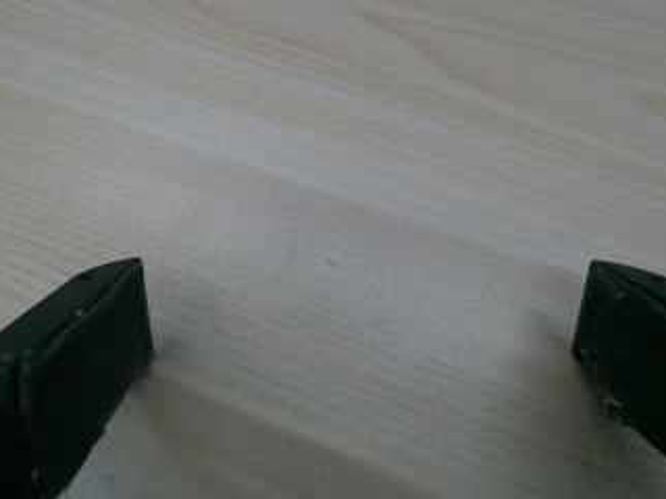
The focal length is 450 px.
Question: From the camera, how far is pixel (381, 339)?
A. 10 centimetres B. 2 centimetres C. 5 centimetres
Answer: A

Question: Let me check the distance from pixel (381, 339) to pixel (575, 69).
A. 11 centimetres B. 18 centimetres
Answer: A

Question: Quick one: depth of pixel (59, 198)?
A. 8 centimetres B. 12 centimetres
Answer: B

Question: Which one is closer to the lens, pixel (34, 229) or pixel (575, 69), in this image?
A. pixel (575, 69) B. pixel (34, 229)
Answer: B

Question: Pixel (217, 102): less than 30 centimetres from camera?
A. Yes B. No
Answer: A

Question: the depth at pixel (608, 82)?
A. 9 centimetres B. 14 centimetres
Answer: B

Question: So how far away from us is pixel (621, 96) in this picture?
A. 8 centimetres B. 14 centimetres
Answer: B

